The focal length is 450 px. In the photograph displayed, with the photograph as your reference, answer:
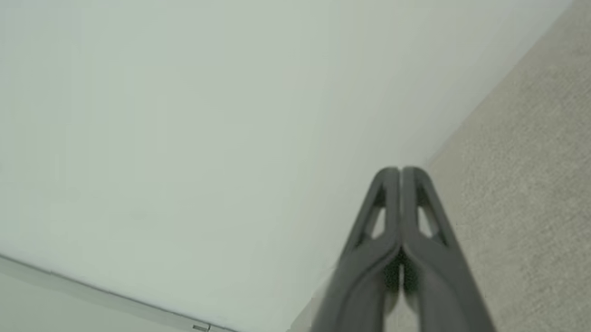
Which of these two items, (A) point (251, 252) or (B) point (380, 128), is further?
(A) point (251, 252)

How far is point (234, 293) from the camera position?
103.2 cm

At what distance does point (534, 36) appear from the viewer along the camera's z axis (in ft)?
1.733

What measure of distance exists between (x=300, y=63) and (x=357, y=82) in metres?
0.085

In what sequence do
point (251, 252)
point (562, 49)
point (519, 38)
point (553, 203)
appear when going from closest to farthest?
point (553, 203) < point (562, 49) < point (519, 38) < point (251, 252)

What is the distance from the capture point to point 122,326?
1034 mm

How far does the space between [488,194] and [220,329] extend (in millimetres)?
948

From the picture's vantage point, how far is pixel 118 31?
681 millimetres

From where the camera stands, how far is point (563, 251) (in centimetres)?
21.5

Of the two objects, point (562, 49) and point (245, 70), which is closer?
point (562, 49)

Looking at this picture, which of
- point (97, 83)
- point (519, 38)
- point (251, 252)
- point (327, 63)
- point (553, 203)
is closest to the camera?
point (553, 203)

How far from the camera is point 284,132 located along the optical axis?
0.721m

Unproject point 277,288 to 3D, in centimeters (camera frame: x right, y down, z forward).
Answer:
(-3.6, 26.2, 99.1)

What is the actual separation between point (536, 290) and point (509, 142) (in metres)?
0.134

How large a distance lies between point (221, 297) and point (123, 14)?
0.637 metres

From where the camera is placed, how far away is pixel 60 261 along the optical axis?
107.9cm

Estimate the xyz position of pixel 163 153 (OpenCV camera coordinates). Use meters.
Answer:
(-0.216, -0.023, 0.809)

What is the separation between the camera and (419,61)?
0.591m

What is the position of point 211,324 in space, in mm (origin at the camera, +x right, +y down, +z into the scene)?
(-194, 375, 1124)

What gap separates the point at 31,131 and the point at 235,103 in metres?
0.372

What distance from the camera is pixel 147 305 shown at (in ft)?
3.655

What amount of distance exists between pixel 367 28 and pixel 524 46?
213mm

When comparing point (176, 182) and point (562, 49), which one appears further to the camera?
point (176, 182)
